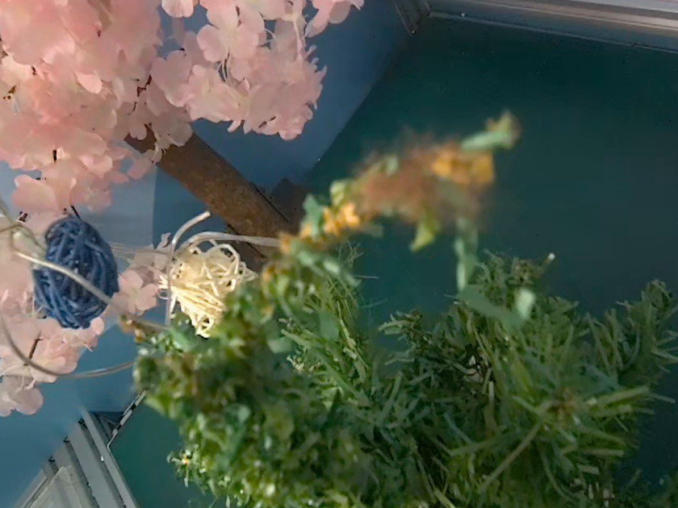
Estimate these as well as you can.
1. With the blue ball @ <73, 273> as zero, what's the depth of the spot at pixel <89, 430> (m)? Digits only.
0.347
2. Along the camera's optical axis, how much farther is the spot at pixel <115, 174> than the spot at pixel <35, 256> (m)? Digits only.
0.102
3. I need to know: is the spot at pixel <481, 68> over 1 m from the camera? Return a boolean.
false
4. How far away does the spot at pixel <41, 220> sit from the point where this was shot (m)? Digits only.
0.424
